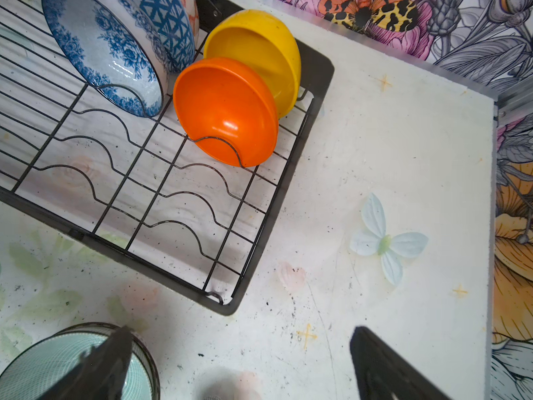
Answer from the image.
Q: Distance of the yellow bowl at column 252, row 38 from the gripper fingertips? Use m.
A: About 0.244 m from the yellow bowl at column 252, row 38.
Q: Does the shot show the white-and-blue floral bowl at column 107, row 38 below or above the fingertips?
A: The white-and-blue floral bowl at column 107, row 38 appears above the fingertips in the shot.
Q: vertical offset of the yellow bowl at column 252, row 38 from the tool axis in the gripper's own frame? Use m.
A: For the arm to point straight at the yellow bowl at column 252, row 38, its up/down shift in the tool frame is 0.131 m up.
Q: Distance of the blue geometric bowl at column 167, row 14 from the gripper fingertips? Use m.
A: About 0.256 m from the blue geometric bowl at column 167, row 14.
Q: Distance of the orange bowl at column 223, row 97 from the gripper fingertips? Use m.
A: About 0.215 m from the orange bowl at column 223, row 97.
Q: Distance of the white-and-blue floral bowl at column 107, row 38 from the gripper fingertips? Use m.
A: About 0.312 m from the white-and-blue floral bowl at column 107, row 38.
